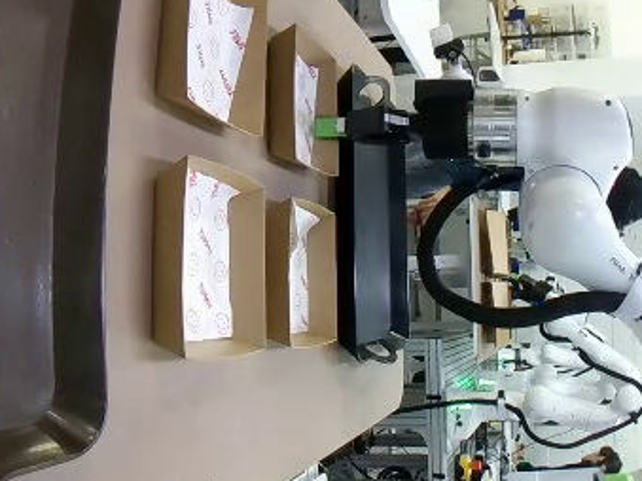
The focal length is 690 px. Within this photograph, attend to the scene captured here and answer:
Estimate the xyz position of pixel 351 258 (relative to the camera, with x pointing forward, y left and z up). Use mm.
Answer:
(861, -37, -22)

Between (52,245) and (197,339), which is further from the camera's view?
(197,339)

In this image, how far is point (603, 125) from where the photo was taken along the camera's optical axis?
663mm

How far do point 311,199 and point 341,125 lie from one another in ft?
0.331

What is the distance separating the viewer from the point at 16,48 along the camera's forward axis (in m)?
0.368

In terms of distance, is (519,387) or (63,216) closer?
(63,216)

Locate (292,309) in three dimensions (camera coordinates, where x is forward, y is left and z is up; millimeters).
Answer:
(708, 30, -71)

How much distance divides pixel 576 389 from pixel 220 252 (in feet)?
7.504

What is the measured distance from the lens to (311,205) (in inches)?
29.37

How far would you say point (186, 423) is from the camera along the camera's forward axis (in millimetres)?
526

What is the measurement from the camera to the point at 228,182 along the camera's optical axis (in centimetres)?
58.7

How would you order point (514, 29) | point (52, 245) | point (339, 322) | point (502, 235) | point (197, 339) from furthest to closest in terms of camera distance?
point (514, 29)
point (502, 235)
point (339, 322)
point (197, 339)
point (52, 245)

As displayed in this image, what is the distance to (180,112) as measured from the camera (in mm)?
550

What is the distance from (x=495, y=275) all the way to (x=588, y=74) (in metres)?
2.531

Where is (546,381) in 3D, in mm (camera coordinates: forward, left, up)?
(2586, -889, -561)

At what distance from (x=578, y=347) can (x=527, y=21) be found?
2.881 metres

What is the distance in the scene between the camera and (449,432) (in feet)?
8.331

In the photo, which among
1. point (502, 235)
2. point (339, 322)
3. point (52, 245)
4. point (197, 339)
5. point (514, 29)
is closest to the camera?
point (52, 245)

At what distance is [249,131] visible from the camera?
62.6 centimetres

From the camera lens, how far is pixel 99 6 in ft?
1.310

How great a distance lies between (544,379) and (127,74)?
2.457 metres

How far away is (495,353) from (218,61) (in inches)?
95.61
